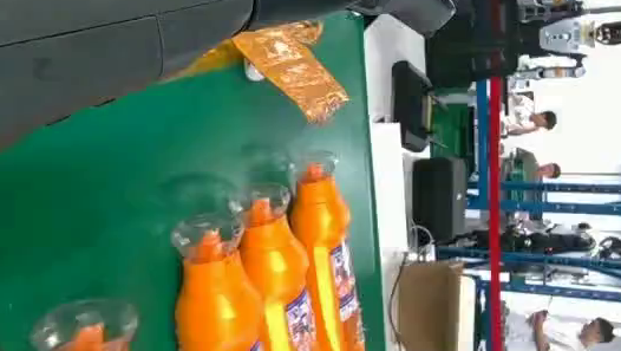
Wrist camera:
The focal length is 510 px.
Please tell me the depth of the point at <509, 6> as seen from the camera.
72.4 in or so.
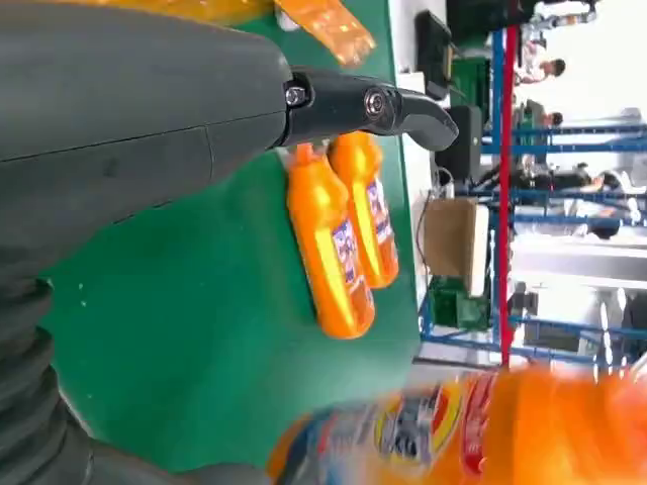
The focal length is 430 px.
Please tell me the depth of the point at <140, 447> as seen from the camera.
14.6 in or so.
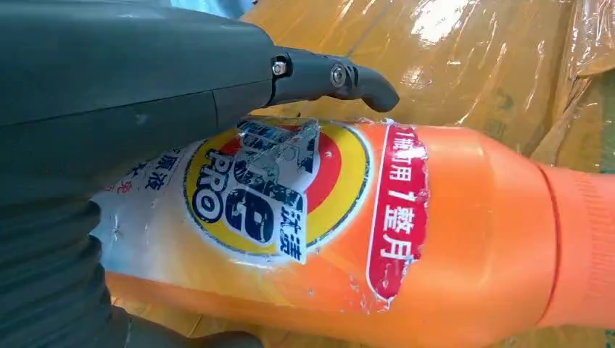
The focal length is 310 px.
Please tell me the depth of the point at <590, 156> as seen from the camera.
6.2 in or so.
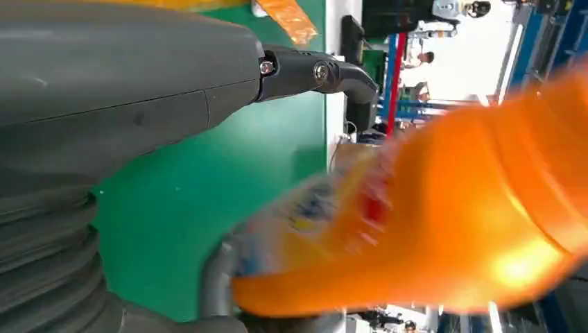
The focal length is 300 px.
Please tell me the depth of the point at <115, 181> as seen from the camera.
12.3 in or so.
